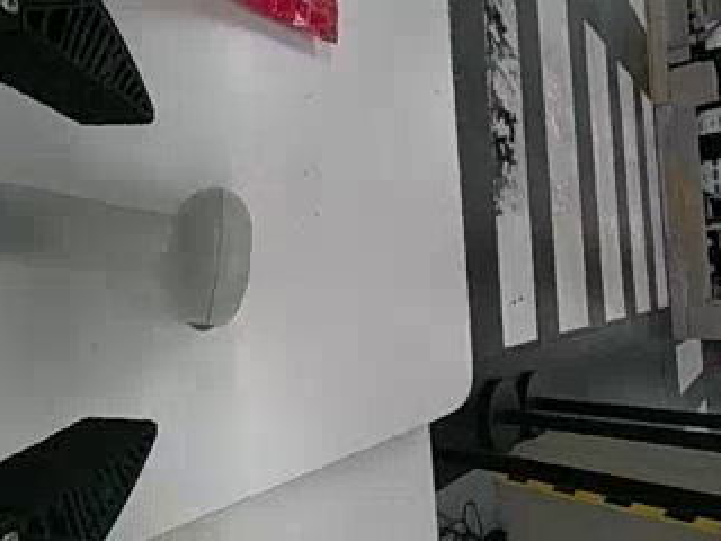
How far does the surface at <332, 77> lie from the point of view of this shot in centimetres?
The scene depth at the surface at <332, 77> is 38 centimetres.

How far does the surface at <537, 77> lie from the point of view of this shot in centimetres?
The scene depth at the surface at <537, 77> is 286 centimetres.

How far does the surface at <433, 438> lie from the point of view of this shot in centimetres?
The scene depth at the surface at <433, 438> is 180 centimetres.

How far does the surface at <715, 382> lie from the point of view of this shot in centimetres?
The scene depth at the surface at <715, 382> is 799 centimetres.

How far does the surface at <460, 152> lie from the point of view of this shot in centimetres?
The scene depth at the surface at <460, 152> is 211 centimetres.

